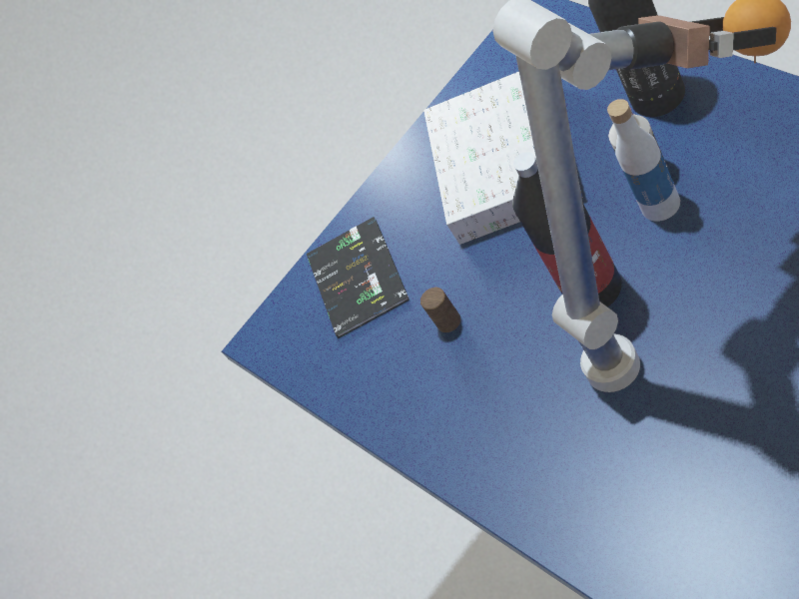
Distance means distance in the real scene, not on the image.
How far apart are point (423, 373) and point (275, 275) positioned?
1.582 meters

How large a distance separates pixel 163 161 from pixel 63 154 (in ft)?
1.296

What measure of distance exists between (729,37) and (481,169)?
60.3cm

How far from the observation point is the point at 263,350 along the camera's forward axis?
2.307m

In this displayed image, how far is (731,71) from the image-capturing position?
2232mm

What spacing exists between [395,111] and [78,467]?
4.090 feet

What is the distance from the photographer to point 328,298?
7.548 ft

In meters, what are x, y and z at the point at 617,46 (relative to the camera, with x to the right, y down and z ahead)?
(0.260, -0.302, 1.701)

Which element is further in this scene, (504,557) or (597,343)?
(504,557)

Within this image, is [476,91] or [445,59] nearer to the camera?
[476,91]

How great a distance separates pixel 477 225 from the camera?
223.1cm

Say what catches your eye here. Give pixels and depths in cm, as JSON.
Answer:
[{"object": "box", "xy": [479, 156], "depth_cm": 227.0}, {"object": "book", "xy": [357, 278], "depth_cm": 229.9}]

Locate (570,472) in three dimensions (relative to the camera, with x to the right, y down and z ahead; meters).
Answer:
(0.235, 0.238, 1.960)

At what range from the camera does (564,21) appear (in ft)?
5.116

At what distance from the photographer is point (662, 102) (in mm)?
2217

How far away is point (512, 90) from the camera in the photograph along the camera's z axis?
2.320 meters

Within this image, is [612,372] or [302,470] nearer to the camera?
[612,372]

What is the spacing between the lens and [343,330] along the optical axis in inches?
88.59
